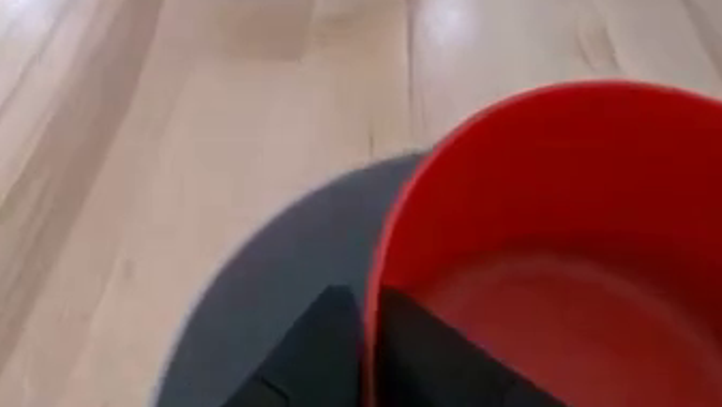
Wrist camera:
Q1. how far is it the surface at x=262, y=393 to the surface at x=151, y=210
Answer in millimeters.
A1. 173 mm.

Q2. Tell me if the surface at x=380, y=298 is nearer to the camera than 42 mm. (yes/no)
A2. No.

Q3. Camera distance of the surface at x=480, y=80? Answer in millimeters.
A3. 304 mm.

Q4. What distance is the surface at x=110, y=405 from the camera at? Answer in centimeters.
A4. 17.8 cm.

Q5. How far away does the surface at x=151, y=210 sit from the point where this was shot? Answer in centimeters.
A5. 23.1 cm.

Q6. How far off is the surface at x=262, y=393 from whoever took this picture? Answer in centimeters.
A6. 7.0 cm.

